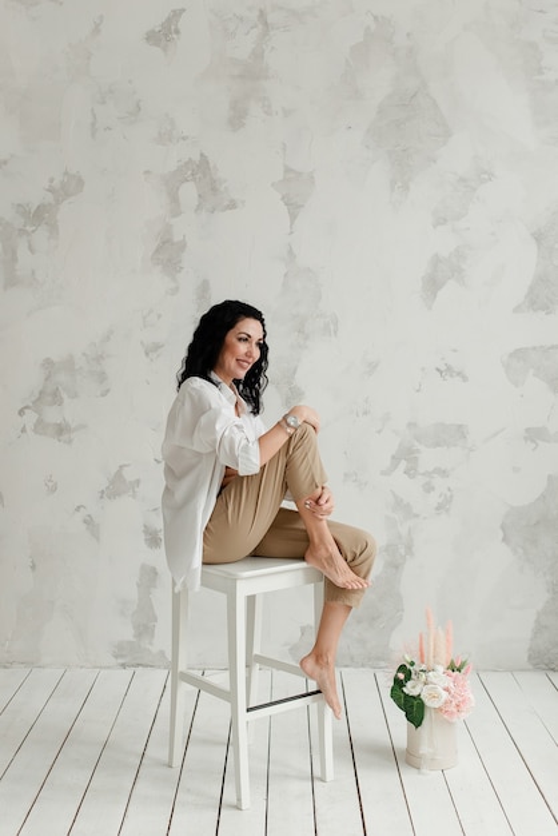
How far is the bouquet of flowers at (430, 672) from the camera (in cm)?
259.4
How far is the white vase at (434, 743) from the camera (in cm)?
256.6
